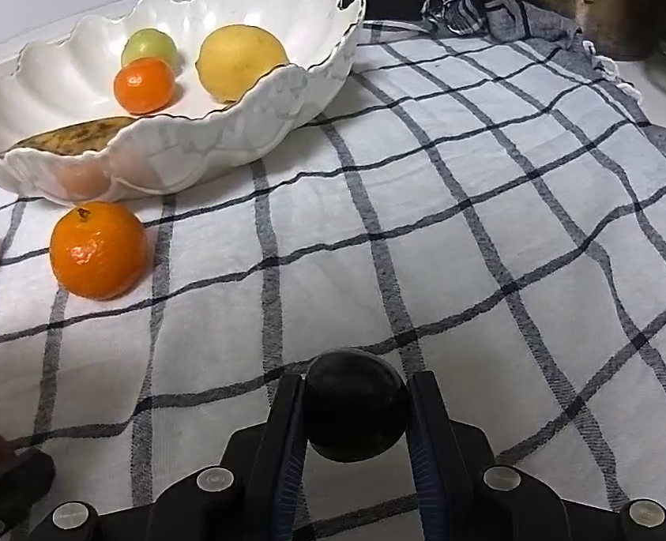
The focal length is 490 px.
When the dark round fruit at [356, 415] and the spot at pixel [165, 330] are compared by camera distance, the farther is the spot at pixel [165, 330].
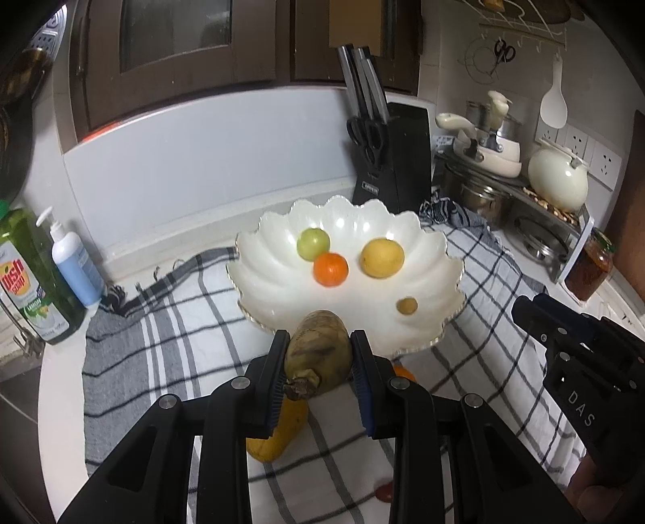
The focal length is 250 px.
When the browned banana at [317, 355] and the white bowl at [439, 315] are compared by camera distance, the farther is the white bowl.
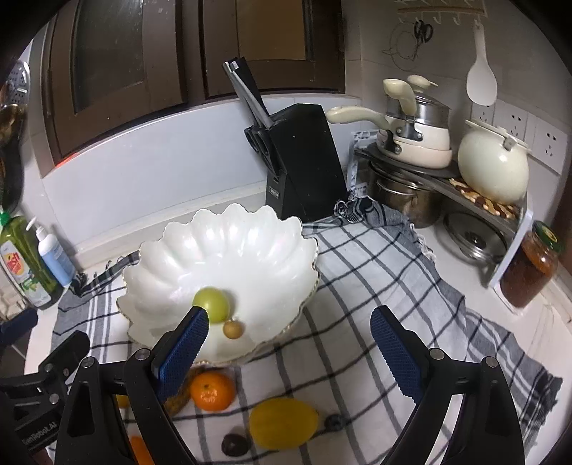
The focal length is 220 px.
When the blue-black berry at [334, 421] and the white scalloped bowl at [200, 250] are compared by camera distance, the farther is the white scalloped bowl.
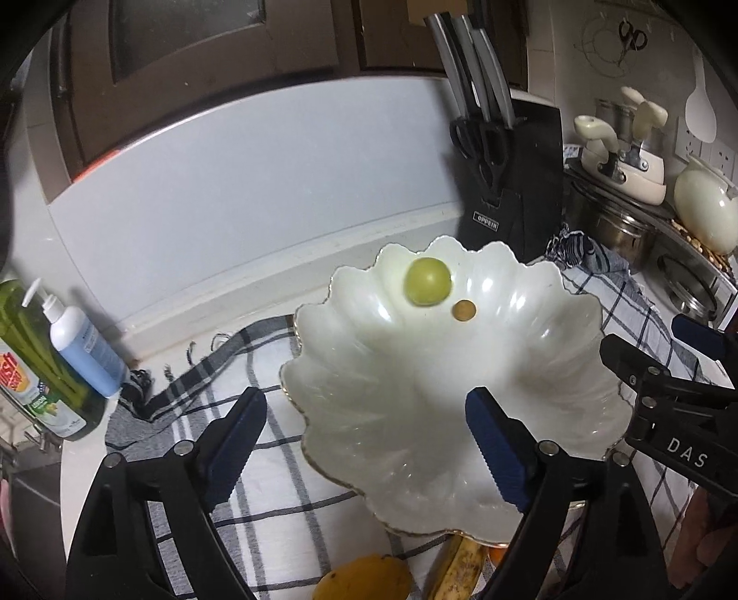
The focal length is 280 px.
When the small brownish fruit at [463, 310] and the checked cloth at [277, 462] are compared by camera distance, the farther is the small brownish fruit.
